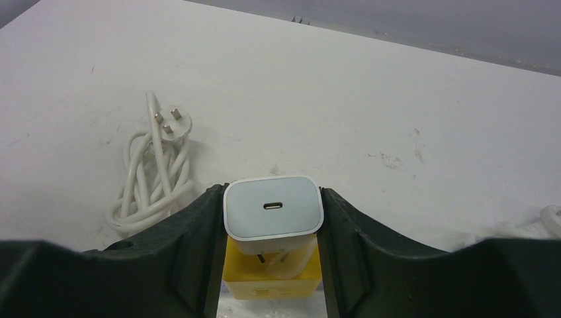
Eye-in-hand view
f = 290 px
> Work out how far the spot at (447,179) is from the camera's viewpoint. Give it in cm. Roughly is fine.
29 centimeters
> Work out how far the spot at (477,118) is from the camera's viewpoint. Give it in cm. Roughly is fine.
34 centimeters
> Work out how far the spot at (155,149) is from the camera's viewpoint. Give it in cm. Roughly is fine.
26 centimeters
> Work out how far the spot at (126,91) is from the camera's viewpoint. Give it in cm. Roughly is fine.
36 centimeters
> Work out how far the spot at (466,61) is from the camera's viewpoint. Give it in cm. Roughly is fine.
39 centimeters
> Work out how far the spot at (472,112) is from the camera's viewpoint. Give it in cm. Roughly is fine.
34 centimeters
